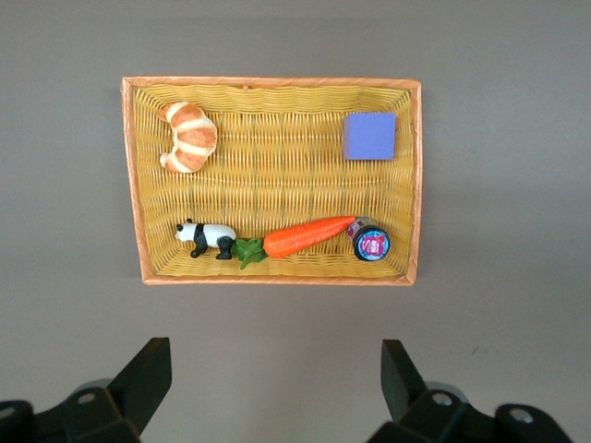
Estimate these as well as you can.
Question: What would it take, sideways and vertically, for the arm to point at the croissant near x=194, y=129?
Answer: left: 13.2 cm; up: 16.4 cm

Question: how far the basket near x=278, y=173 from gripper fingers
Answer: 40.7 cm

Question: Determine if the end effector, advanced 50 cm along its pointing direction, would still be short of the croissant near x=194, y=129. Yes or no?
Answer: no

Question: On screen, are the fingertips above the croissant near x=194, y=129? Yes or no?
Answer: no

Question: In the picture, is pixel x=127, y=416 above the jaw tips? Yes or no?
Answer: no

